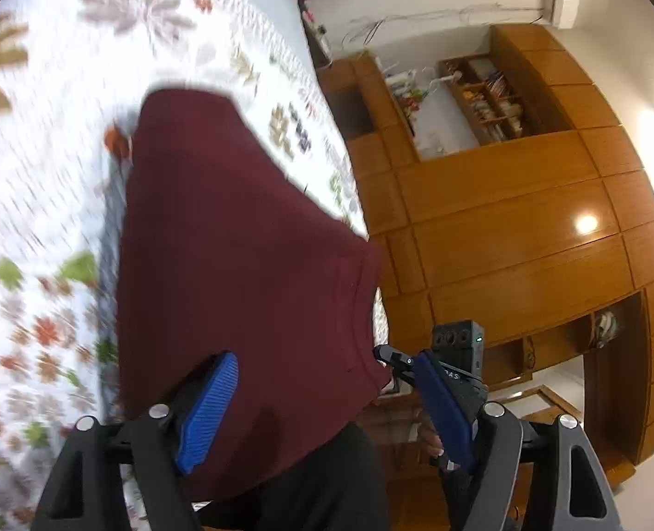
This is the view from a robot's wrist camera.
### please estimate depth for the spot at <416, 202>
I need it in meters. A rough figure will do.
1.55 m or so.

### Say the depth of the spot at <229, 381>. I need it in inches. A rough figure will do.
About 4 in.

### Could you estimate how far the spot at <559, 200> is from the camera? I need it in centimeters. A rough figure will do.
Around 125 cm.

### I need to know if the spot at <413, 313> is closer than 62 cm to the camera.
No.

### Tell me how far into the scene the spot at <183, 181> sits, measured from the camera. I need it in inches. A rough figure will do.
5 in, roughly.

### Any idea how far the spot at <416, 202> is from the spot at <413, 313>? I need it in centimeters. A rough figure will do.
63 cm or so.

